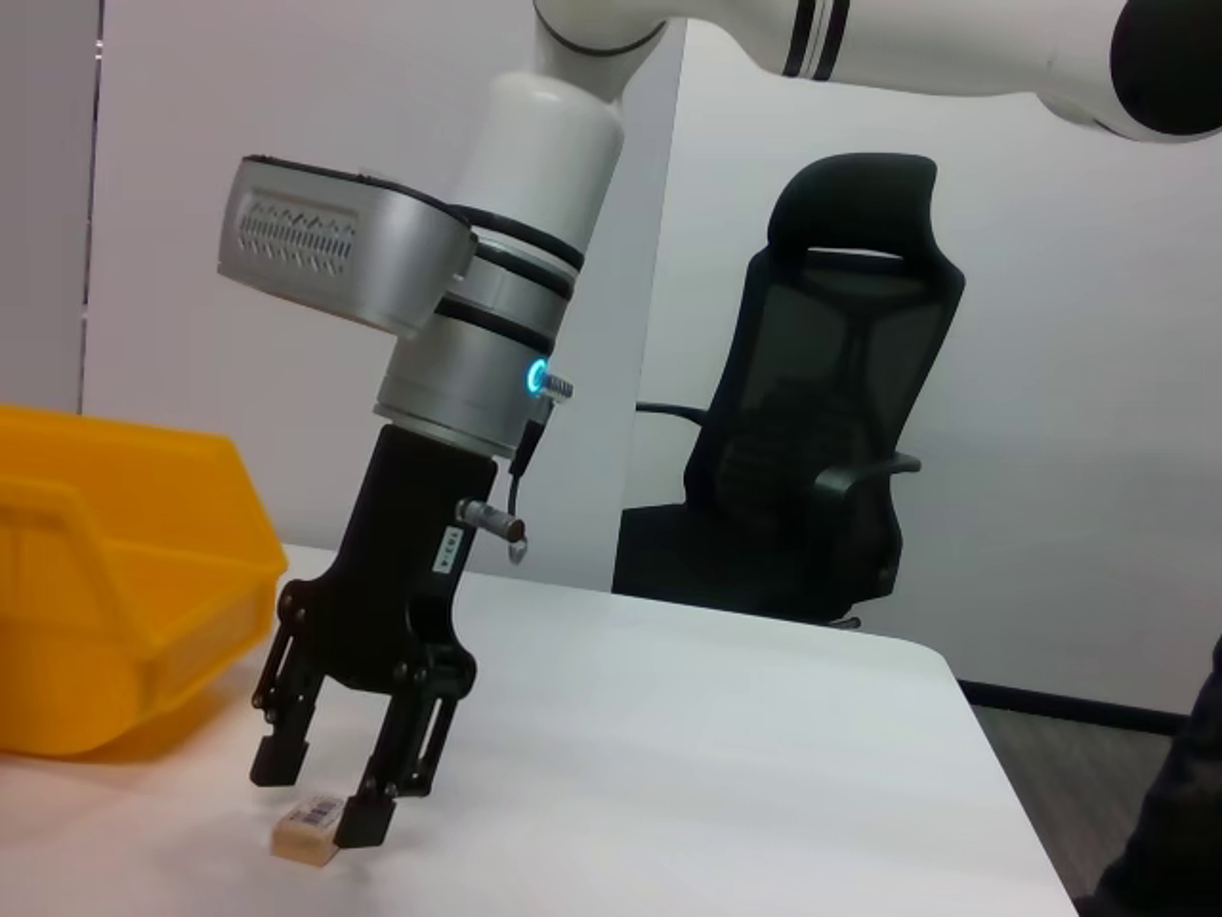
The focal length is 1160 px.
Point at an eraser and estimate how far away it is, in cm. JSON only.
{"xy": [308, 833], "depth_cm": 42.5}
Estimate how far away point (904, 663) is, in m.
0.74
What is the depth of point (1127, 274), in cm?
252.3
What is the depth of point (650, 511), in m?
2.46
